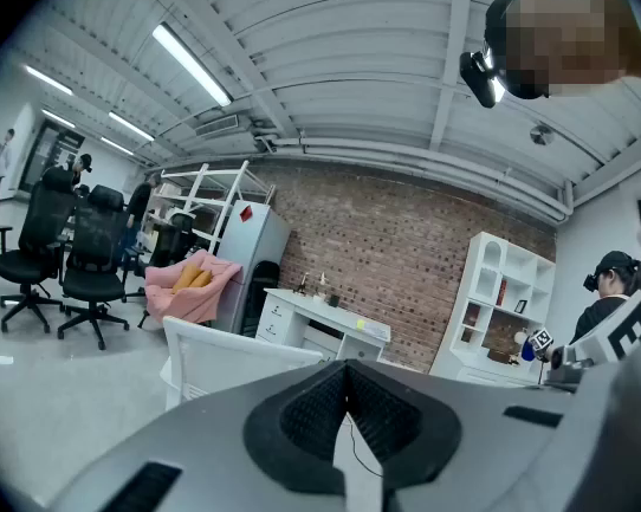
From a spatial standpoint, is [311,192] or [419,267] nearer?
[419,267]

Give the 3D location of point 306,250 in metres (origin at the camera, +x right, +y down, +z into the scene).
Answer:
(-0.171, -0.074, 2.234)

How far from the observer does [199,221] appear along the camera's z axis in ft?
10.111

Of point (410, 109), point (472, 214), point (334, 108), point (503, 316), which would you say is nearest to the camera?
point (503, 316)

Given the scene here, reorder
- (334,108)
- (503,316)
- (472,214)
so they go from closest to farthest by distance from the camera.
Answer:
(503,316) < (472,214) < (334,108)

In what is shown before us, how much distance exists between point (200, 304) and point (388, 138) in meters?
2.719

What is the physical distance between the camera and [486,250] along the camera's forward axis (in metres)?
1.260

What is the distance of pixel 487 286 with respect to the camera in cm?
120.3

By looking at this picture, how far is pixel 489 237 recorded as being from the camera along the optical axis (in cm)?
124.1

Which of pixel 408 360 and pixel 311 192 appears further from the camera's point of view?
pixel 311 192

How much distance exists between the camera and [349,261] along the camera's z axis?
2012 millimetres

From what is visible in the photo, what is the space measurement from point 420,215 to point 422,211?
0.224 ft

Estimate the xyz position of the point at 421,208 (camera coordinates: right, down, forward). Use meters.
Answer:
(1.144, -0.562, 1.825)

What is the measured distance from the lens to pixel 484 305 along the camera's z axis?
3.857 ft

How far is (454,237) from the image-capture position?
1635 millimetres

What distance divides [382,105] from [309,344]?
9.133ft

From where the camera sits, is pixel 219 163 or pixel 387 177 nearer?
pixel 387 177

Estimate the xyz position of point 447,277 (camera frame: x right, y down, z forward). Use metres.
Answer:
(1.335, 0.212, 1.593)

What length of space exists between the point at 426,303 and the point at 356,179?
5.657 feet

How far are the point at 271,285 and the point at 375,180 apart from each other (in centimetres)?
182.5

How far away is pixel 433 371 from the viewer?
1.333 meters

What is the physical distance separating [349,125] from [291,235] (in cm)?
164.2

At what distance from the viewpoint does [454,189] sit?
5.646 feet
